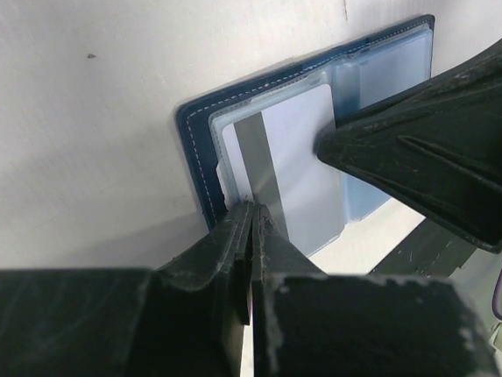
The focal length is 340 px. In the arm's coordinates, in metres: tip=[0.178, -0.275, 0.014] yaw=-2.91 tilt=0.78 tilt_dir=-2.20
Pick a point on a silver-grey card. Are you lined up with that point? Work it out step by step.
Silver-grey card: at (290, 162)
Where the gripper would land if lowered vertically: (243, 201)
Gap right in the image ≈ 0.023 m
Gap up in the image ≈ 0.015 m
Image right, in the arm's axes = (cos(yaw), sin(yaw)) = (cos(-2.91), sin(-2.91)) = (-0.973, -0.230)
Image up, in the arm's axes = (-sin(yaw), cos(yaw)) = (0.230, -0.973)
Move = gap right · image right + gap up · image up = 0.023 · (-0.973, -0.230) + 0.015 · (0.230, -0.973) = (-0.019, -0.020) m
Target = tip + move = (0.178, -0.275) + (-0.019, -0.020) = (0.159, -0.295) m
Length of the move = √((-0.019)² + (-0.020)²) = 0.028 m
Lined up (within 0.02 m)? 0.028 ≥ 0.02, so no
